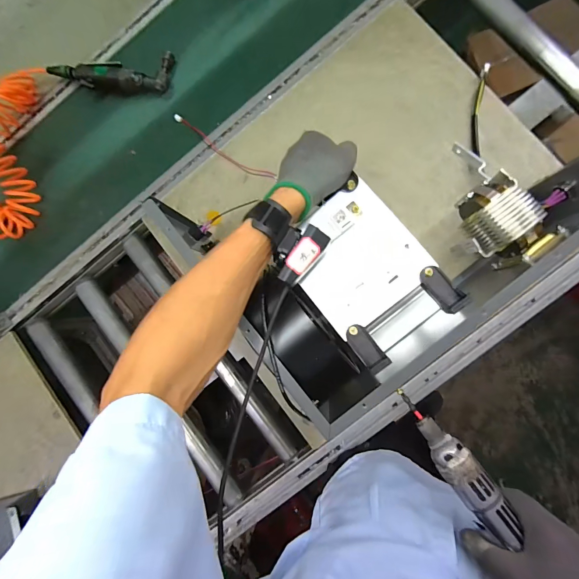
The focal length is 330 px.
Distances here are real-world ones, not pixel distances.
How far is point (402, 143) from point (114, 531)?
2.293ft

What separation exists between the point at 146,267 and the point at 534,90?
3.470ft

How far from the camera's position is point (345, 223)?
38.6 centimetres

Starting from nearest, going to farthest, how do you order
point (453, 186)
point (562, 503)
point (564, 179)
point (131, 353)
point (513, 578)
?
point (131, 353) < point (513, 578) < point (564, 179) < point (453, 186) < point (562, 503)

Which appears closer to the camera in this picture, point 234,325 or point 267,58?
point 234,325

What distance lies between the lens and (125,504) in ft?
0.58

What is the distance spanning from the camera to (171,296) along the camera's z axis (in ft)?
0.93

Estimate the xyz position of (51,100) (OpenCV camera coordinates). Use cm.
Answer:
(-55.2, -43.8, 75.6)

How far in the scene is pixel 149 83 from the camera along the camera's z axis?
686 millimetres

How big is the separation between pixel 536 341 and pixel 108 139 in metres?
1.55

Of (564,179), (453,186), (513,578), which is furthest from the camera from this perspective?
(453,186)

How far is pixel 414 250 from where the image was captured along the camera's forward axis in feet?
1.27

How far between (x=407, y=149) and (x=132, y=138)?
0.58 m

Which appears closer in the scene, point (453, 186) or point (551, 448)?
point (453, 186)

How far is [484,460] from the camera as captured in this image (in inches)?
50.67

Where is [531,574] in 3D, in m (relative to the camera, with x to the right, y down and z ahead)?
(0.227, 0.267, 0.305)

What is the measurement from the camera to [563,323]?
1227mm

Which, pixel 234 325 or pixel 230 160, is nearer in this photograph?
pixel 234 325

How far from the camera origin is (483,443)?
1297mm

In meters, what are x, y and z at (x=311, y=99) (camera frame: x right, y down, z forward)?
(0.045, -0.391, 0.669)

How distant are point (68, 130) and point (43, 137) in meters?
0.07

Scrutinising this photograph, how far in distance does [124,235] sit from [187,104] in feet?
1.04

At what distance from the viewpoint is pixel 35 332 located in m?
0.73
